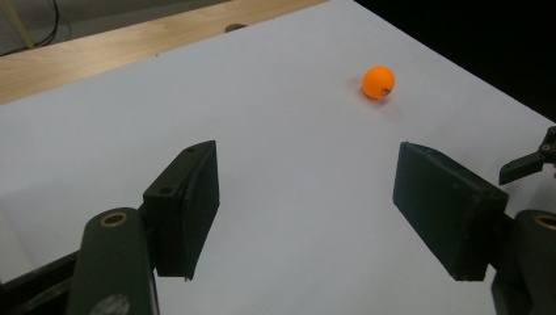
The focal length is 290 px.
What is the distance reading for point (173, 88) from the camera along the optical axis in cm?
32.0

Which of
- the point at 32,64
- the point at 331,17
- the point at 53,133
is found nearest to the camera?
the point at 53,133

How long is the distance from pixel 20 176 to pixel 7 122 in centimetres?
6.5

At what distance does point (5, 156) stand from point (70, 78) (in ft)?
0.428

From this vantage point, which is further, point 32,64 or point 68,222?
point 32,64

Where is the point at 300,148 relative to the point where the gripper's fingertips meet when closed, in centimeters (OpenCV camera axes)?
(1.4, -1.1, 19.1)

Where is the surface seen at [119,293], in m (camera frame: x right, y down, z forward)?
(-0.026, 0.022, 0.047)

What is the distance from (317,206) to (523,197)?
0.819 feet

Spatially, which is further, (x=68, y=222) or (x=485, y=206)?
(x=68, y=222)

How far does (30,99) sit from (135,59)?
5.08 inches

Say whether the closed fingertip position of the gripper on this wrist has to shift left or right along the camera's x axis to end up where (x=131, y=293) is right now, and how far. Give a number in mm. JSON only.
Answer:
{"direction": "left", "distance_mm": 34}

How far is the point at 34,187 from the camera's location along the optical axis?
22.9cm

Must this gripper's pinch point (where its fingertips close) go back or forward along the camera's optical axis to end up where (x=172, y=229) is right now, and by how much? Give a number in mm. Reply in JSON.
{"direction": "back", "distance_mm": 41}

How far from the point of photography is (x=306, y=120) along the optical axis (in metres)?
0.329

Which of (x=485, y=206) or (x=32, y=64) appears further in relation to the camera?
(x=32, y=64)

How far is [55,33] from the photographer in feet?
4.408

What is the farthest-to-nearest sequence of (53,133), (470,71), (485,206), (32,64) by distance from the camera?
(470,71) → (32,64) → (53,133) → (485,206)

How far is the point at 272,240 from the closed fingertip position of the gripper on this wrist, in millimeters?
143

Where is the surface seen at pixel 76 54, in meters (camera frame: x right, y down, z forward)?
(-0.253, -0.130, 0.354)

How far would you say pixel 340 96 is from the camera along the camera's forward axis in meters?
0.367

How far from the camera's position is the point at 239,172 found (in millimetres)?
272

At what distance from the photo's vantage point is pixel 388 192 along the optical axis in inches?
11.47

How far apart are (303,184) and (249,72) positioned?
0.555 feet

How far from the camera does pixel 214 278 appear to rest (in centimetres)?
21.2

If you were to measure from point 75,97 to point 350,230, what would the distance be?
0.302 m

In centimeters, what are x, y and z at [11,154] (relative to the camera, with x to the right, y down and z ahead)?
(-22.8, -0.3, 24.2)

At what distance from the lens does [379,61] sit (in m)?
0.436
